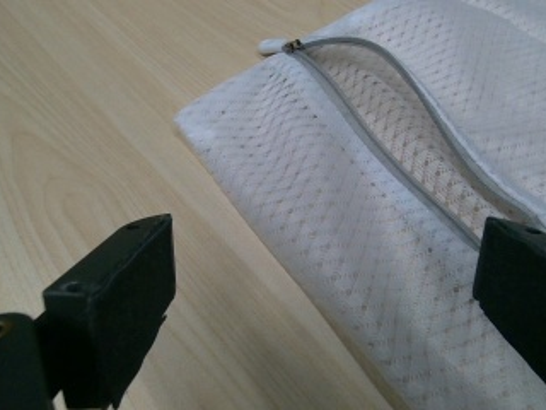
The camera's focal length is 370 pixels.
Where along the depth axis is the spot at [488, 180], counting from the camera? 14.3 centimeters.
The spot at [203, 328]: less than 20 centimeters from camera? Yes.
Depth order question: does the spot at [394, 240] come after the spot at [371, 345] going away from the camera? Yes.
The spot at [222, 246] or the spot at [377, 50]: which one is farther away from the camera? The spot at [377, 50].
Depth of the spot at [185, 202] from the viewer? 15.5 centimeters.
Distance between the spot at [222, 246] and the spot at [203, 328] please 3.1 centimeters.
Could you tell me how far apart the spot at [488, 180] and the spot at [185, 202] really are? 12.2 centimeters.
